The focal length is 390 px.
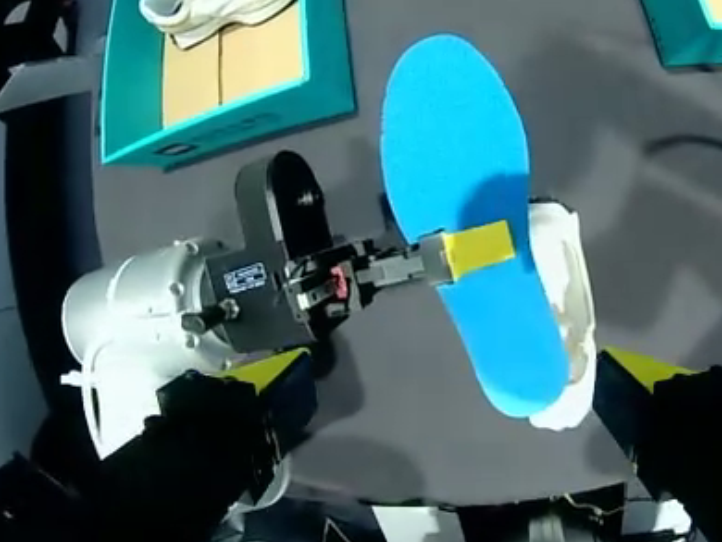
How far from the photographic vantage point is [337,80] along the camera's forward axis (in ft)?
1.386

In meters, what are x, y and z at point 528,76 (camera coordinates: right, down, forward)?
(0.195, -0.234, 0.399)

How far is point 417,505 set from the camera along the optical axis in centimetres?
57.0

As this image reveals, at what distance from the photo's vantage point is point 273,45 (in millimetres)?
497

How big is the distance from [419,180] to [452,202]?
2.4 cm

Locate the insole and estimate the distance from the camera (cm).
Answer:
(456, 161), 21.7 cm

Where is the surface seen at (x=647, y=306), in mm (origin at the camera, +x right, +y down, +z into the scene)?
(353, 57, 400)

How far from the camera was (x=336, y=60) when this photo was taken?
42.2 cm

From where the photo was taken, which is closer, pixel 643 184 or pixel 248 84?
pixel 643 184

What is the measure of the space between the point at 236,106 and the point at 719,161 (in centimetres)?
59.3

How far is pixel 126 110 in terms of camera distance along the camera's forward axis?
0.513 metres

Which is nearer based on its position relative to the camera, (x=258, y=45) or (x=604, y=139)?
(x=604, y=139)

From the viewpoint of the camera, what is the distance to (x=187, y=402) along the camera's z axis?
7.8cm

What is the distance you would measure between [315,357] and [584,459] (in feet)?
1.386

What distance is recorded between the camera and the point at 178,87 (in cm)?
57.2

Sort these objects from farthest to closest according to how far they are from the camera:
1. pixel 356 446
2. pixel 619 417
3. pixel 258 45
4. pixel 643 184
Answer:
pixel 356 446 → pixel 258 45 → pixel 643 184 → pixel 619 417

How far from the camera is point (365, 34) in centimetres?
45.7

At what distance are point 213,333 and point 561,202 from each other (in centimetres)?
39.4

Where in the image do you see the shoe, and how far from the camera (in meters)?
(569,317), 0.361 meters
